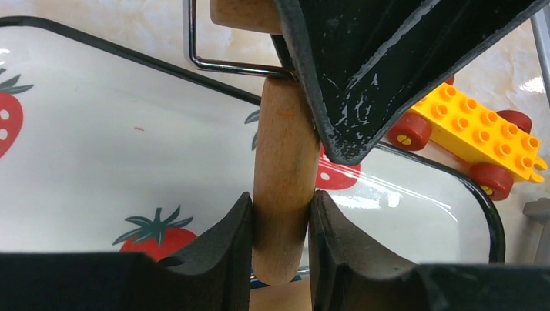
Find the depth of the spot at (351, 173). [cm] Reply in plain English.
Seen from the camera, the spot at (351, 173) lies at a depth of 21.9 cm.
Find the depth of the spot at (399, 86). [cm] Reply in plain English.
Seen from the camera, the spot at (399, 86) lies at a depth of 10.0 cm.
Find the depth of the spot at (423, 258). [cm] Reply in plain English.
Seen from the camera, the spot at (423, 258) lies at a depth of 20.7 cm.
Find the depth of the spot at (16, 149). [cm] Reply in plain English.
Seen from the camera, the spot at (16, 149) lies at a depth of 19.6 cm.
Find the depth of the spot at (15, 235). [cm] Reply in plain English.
Seen from the camera, the spot at (15, 235) lies at a depth of 18.3 cm.
